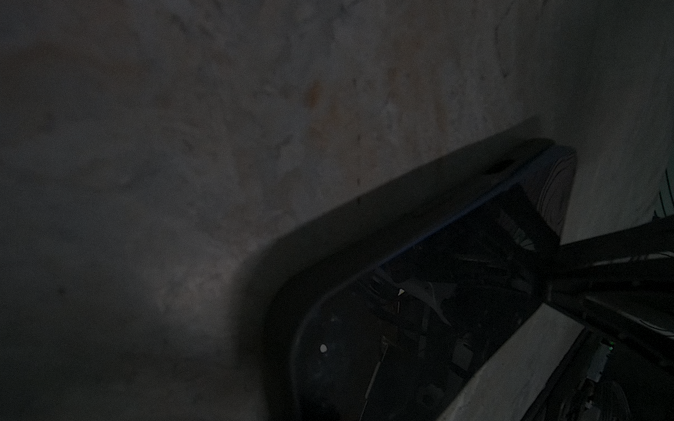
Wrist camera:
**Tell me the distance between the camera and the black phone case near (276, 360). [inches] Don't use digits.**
three inches

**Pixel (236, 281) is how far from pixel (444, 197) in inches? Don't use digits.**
three inches

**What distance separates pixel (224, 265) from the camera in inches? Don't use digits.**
three inches

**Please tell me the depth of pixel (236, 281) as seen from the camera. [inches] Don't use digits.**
three inches

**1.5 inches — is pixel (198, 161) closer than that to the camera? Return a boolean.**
false

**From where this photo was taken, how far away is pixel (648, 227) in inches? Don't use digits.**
six inches

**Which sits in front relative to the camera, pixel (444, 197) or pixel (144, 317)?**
pixel (144, 317)

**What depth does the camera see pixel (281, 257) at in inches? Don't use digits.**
three inches

